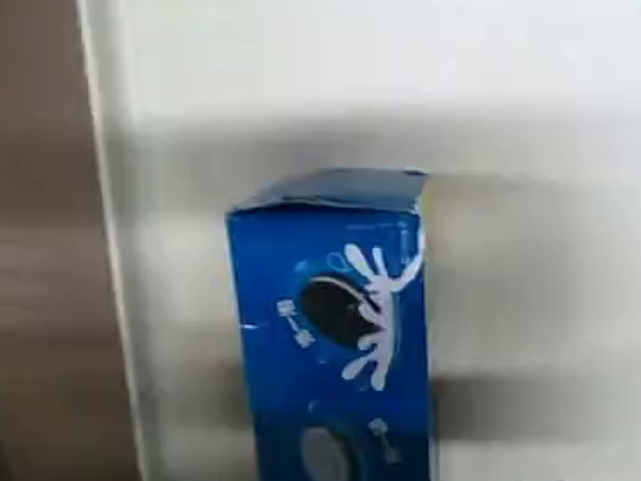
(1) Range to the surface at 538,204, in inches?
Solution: The camera is 8.5 in from the surface at 538,204.
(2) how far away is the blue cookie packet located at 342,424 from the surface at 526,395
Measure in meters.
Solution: Somewhere around 0.085 m.
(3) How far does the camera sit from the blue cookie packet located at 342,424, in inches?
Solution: Maybe 7.2 in.
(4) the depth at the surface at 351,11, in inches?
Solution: Roughly 8.6 in from the viewpoint.
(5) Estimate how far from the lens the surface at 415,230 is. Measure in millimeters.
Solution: 166 mm or so.
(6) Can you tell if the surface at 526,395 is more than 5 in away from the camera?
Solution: Yes
